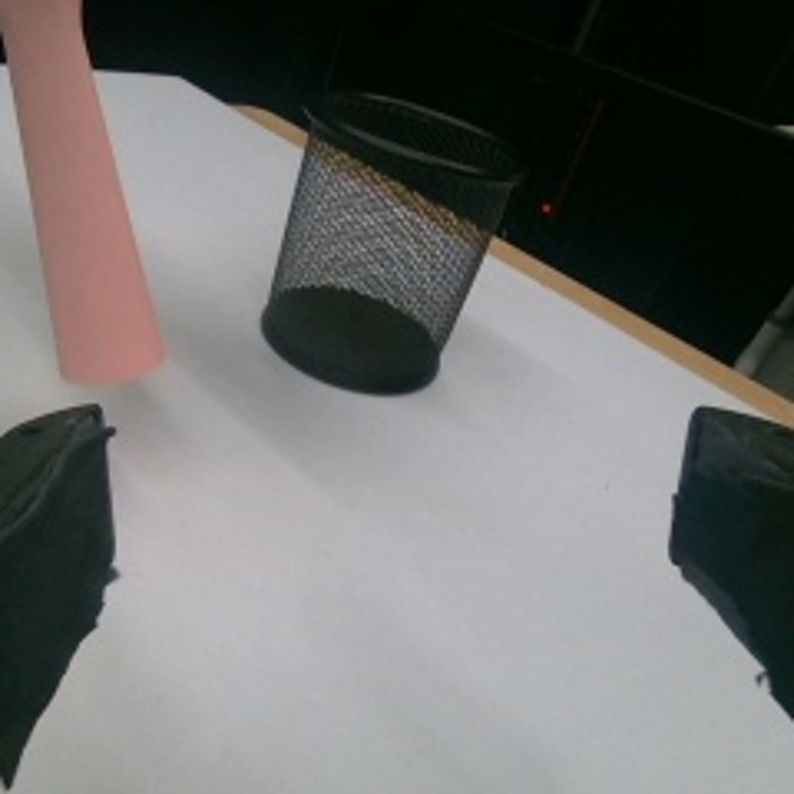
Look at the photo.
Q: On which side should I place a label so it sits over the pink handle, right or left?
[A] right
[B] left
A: B
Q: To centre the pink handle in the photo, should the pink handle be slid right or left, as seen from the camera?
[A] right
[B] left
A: A
